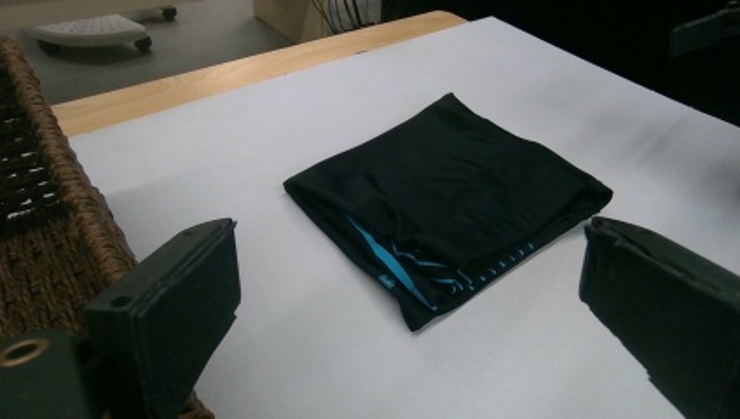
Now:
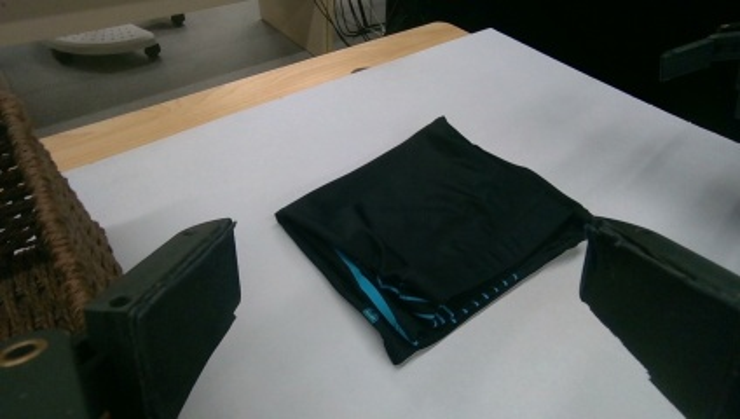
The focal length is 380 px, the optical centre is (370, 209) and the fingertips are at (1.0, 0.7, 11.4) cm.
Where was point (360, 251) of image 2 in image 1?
[374, 218]
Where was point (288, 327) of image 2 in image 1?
[301, 294]
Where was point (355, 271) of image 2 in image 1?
[369, 238]
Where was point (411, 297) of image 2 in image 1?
[428, 263]
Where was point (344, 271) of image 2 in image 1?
[358, 238]
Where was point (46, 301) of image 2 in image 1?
[43, 265]
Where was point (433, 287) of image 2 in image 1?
[451, 251]
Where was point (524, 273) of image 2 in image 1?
[540, 243]
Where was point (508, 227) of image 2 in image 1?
[523, 198]
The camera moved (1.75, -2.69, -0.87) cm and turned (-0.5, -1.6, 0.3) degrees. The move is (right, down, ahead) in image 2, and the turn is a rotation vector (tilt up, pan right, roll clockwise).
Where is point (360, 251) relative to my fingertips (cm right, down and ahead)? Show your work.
Same point in image 1: (374, 218)
Lens distortion: small
Corrected for the turn = (374, 218) rotated by (0.5, 1.6, -0.3) degrees = (385, 215)
Shift in y = 215 - 251 = -36 px
Pixels from centre = 215 - 209 = 6 px
Depth = (focal length * move down - pixels from centre * move ahead) / shift = (380 * (-2.69) - 6 * (-0.87)) / (-36) = (-1022.2 - (-5.22)) / (-36) = -1016.98 / (-36) = 28.2 cm
Right of the camera = (x - centre x) * depth / focal length = (360 - 370) * 28.2 / 380 = -0.7 cm
Down from the camera = (y - centre y) * depth / focal length = (251 - 209) * 28.2 / 380 = 3.1 cm
From the fingertips = (right, down, depth) - fingertips = (-0.7, 3.1, 28.2) - (1.0, 0.7, 11.4) = (-1.7, 2.4, 16.8) cm
Would closing now pinch that exact spot? no
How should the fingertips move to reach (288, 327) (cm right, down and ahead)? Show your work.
Same point in image 1: (301, 294)
Lens distortion: small
Corrected for the turn = (301, 294) rotated by (0.5, 1.6, -0.3) degrees = (312, 290)
Shift in y = 290 - 327 = -37 px
Pixels from centre = 290 - 209 = 81 px
Depth = (focal length * move down - pixels from centre * move ahead) / shift = (380 * (-2.69) - 81 * (-0.87)) / (-37) = (-1022.2 - (-70.47)) / (-37) = -951.73 / (-37) = 25.7 cm
Right of the camera = (x - centre x) * depth / focal length = (288 - 370) * 25.7 / 380 = -5.5 cm
Down from the camera = (y - centre y) * depth / focal length = (327 - 209) * 25.7 / 380 = 8.0 cm
From the fingertips = (right, down, depth) - fingertips = (-5.5, 8.0, 25.7) - (1.0, 0.7, 11.4) = (-6.5, 7.3, 14.3) cm
Would closing now pinch that exact spot? no
